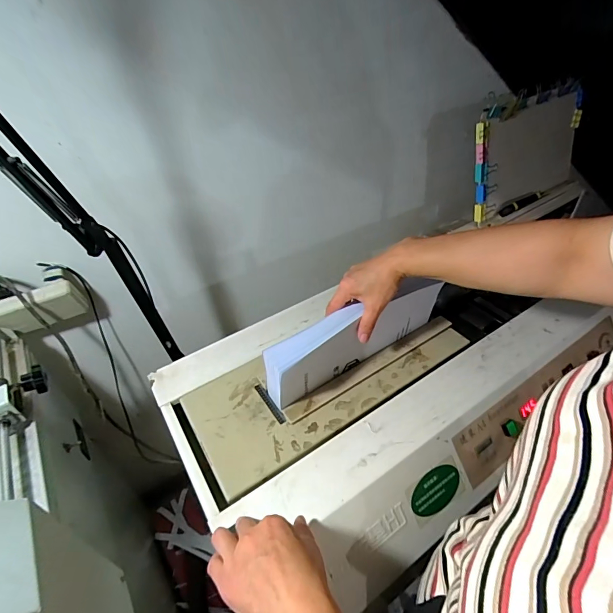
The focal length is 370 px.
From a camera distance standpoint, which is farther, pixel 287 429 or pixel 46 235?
pixel 46 235

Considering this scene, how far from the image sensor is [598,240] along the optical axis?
34.0cm

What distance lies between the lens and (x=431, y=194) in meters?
1.235

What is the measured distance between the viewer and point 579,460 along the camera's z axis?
0.208 m

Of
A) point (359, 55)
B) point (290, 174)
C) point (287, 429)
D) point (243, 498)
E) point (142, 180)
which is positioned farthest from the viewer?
point (290, 174)

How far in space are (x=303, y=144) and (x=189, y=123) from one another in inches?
13.69

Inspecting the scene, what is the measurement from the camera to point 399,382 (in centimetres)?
56.4

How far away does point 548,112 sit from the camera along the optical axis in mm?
899

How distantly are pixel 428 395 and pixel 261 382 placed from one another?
0.249 meters

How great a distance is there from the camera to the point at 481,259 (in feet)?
1.354

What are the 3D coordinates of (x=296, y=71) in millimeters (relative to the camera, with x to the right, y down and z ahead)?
(-24, -569, 898)

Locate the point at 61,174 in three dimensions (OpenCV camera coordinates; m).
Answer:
(-0.459, -0.247, 0.695)

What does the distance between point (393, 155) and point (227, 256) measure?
0.594 meters

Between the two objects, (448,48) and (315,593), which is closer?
(315,593)

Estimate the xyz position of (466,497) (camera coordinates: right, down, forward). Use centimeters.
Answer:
(22.0, 26.2, 51.0)

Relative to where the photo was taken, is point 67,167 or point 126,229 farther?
point 126,229

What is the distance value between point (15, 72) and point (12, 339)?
47.1 centimetres

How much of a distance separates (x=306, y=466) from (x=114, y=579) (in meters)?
0.272

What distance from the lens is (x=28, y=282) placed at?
758mm

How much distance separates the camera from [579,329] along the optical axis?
2.025 ft

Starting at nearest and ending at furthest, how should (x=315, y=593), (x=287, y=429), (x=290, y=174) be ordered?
(x=315, y=593), (x=287, y=429), (x=290, y=174)

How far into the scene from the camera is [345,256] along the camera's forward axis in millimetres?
1157

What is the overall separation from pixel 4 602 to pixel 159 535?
0.902 meters
